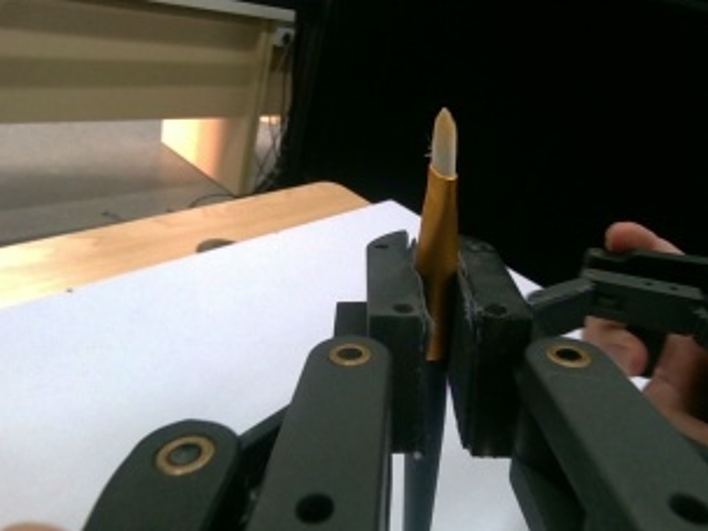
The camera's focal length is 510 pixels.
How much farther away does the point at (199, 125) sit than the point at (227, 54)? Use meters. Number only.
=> 0.39
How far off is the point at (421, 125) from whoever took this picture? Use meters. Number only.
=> 1.32
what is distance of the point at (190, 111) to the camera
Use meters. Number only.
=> 1.70
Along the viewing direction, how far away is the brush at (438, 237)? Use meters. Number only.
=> 0.09
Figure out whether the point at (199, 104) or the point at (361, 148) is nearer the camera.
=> point at (361, 148)
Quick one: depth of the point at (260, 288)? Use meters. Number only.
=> 0.43
